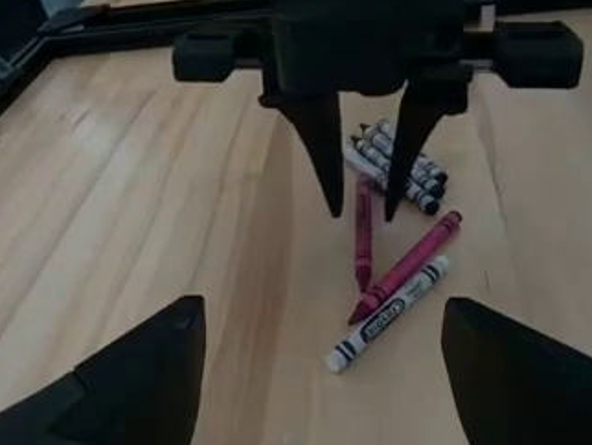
Would at least one of these be false in the camera view: 'the red crayon at pixel 425,249 is right of the gripper', 'the gripper is left of the red crayon at pixel 425,249'?
Answer: no
Which sideways error, left or right from the camera's view, does the gripper have when the red crayon at pixel 425,249 is the reference?
Answer: left
